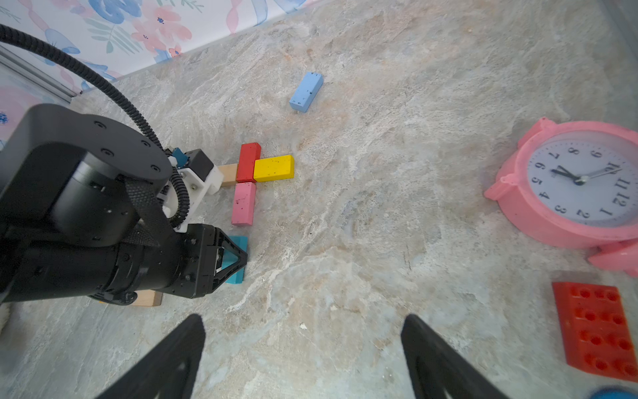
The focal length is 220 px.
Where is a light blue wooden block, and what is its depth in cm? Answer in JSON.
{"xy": [306, 91], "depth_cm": 36.4}
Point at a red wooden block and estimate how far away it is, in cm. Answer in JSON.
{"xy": [248, 161], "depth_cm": 35.7}
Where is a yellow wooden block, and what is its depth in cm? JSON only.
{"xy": [274, 168], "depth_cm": 33.8}
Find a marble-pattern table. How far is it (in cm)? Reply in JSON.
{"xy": [379, 242], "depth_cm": 27.3}
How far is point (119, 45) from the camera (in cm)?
55.5
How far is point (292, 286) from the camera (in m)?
0.289
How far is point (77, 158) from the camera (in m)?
0.126
